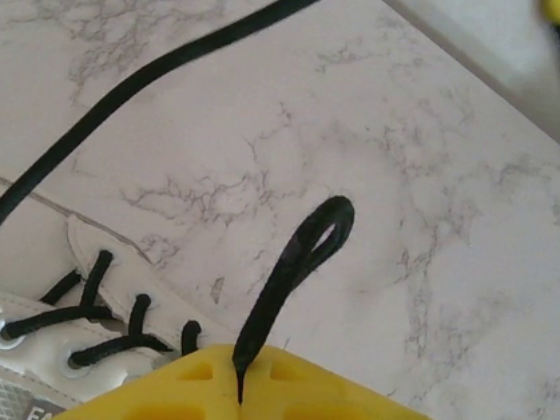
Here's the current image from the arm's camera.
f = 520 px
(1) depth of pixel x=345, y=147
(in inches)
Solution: About 14.0 in
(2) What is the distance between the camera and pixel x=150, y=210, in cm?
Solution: About 24.4 cm
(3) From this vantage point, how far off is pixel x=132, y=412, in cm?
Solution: About 6.8 cm
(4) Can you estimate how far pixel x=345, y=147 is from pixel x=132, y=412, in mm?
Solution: About 303 mm
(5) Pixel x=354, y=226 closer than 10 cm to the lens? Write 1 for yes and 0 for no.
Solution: 0
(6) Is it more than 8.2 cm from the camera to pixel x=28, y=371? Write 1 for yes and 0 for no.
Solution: 1
